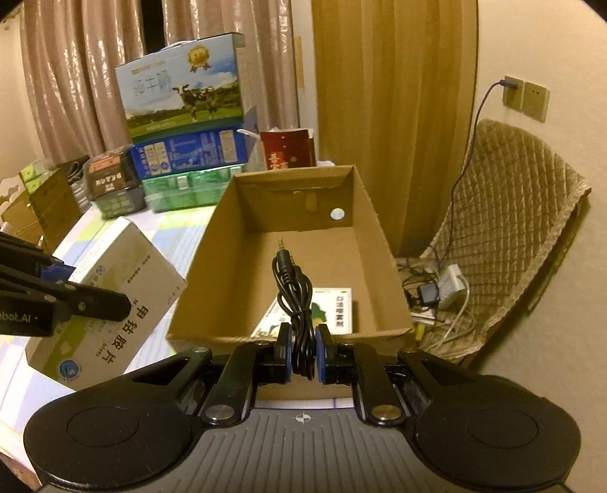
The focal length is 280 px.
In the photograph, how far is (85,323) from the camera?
134 mm

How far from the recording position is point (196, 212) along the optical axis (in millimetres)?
595

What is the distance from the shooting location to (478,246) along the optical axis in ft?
2.117

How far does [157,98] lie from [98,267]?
0.469 metres

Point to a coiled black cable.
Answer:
(294, 299)

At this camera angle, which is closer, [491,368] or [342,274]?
[342,274]

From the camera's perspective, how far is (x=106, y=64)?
89.2 cm

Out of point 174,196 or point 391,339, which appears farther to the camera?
point 174,196

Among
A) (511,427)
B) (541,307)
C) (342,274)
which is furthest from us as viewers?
(541,307)

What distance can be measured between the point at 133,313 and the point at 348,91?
693mm

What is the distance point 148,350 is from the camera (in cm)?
33.8

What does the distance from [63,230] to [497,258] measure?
1631 millimetres

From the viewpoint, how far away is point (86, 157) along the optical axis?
1.200 m

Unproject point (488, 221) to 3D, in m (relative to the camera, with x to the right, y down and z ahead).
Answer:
(0.475, -0.105, 0.602)

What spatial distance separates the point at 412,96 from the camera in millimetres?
623

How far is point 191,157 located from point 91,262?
0.464 metres

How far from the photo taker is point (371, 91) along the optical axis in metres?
0.618

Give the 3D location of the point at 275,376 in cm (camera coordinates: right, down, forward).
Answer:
(-0.8, 3.7, 8.7)
